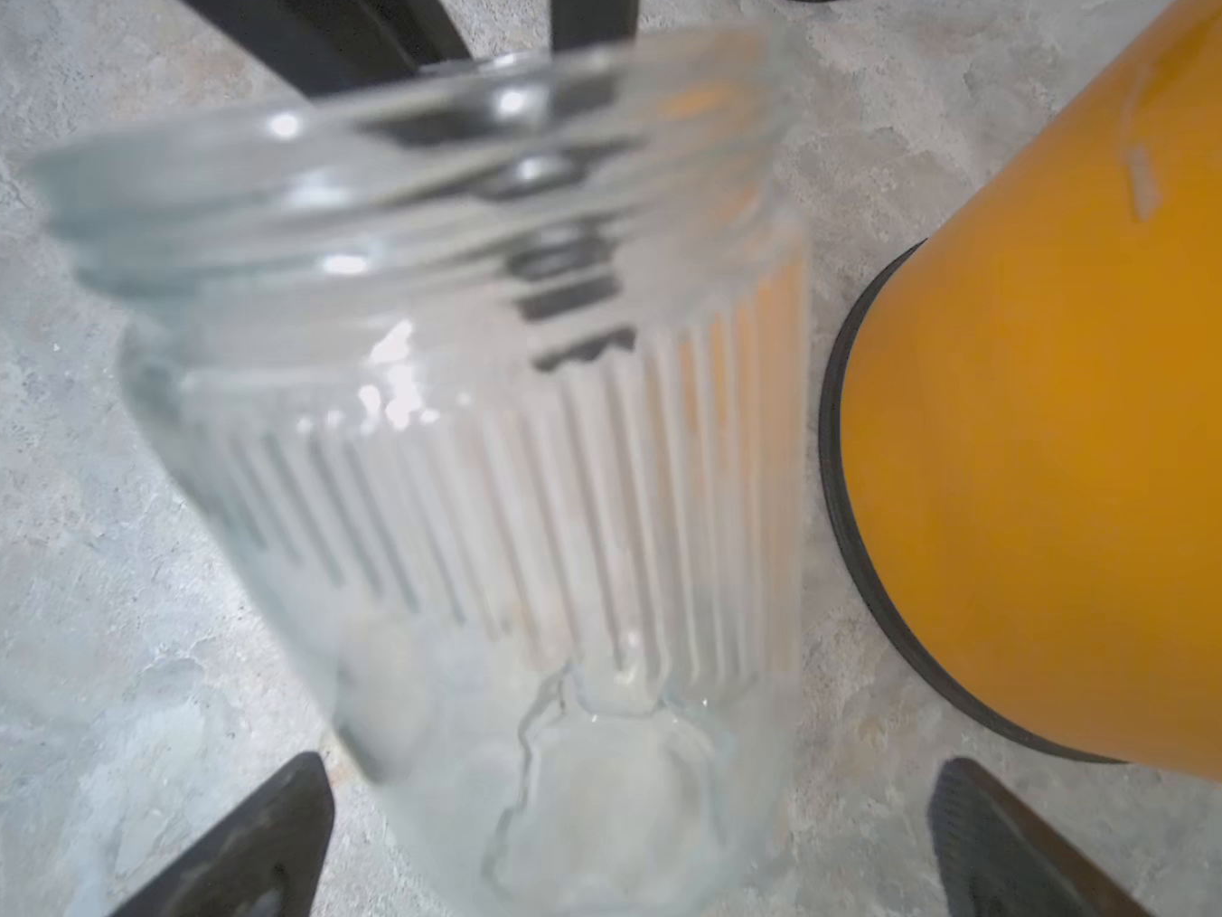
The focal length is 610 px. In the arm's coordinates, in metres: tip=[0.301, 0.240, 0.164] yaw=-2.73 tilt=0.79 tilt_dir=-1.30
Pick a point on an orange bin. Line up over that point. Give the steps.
Orange bin: pixel (1198, 425)
Where the gripper would land: (579, 698)
Error right in the picture ≈ 0.118 m
Error up in the picture ≈ 0.061 m
Picture right, in the arm's axes = (cos(yaw), sin(yaw)) = (cos(-2.73), sin(-2.73)) = (-0.916, -0.400)
Picture up, in the arm's axes = (-sin(yaw), cos(yaw)) = (0.400, -0.916)
Move = error right * picture right + error up * picture up = 0.118 * (-0.916, -0.400) + 0.061 * (0.400, -0.916) = (-0.084, -0.103) m
Target = tip + move = (0.301, 0.240) + (-0.084, -0.103) = (0.217, 0.137) m
Distance to move = sqrt((-0.084)^2 + (-0.103)^2) = 0.133 m
Lined up before moving (within 0.02 m)? 0.133 >= 0.02, so no
